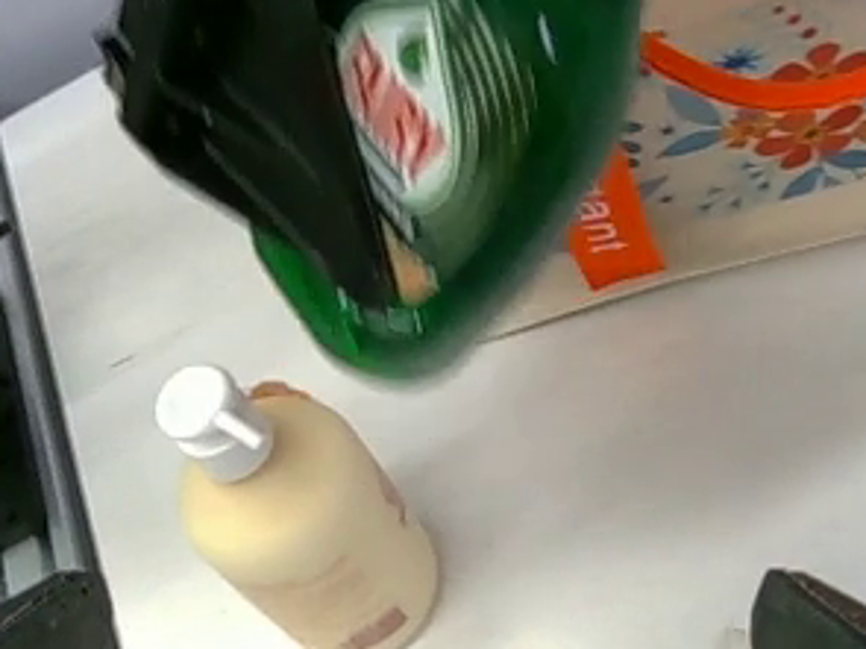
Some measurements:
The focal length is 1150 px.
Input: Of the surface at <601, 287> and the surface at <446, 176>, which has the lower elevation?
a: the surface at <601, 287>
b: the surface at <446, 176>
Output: a
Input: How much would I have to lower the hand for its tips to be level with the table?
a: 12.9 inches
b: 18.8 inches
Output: a
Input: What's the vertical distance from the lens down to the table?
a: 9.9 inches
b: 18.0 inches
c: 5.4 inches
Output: b
